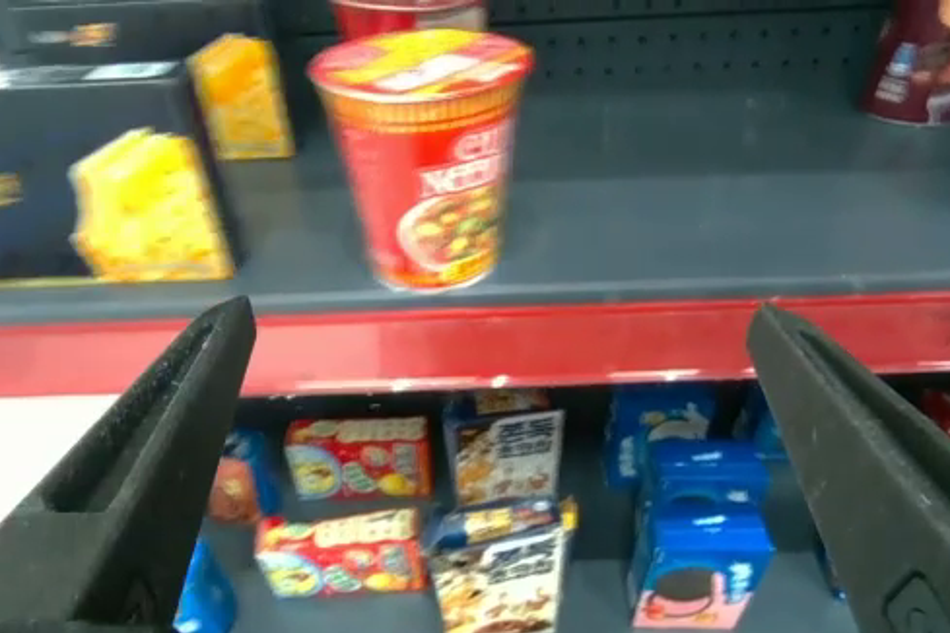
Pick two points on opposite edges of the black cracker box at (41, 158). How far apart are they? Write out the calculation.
Actual span ≈ 9.7 cm
Edge pixels: (38, 69), (47, 282)
Span in pixels = √((47 − 38)² + (282 − 69)²) = 213 px
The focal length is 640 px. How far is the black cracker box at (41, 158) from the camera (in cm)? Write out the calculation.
Depth = focal length × actual span ÷ span in pixels = 640 × 9.7 ÷ 213 = 29.1 cm
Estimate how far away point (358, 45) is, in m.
0.283
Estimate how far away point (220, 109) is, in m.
0.388
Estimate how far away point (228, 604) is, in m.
0.576
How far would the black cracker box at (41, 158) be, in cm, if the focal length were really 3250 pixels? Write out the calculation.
Depth = focal length × actual span ÷ span in pixels = 3250 × 9.7 ÷ 213 = 148.0 cm
